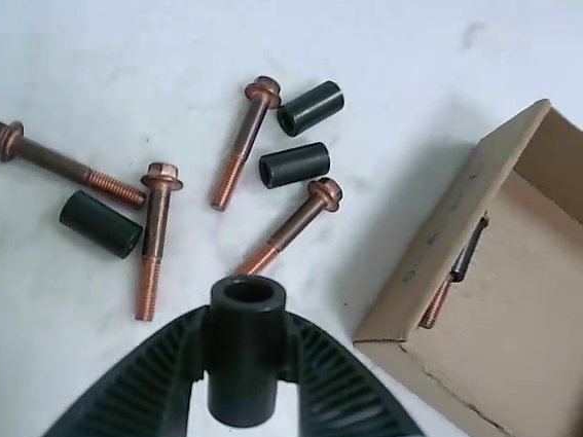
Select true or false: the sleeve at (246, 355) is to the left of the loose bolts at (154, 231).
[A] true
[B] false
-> B
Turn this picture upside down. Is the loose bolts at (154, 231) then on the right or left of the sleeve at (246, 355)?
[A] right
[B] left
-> A
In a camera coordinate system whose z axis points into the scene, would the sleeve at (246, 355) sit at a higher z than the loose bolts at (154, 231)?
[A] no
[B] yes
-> A
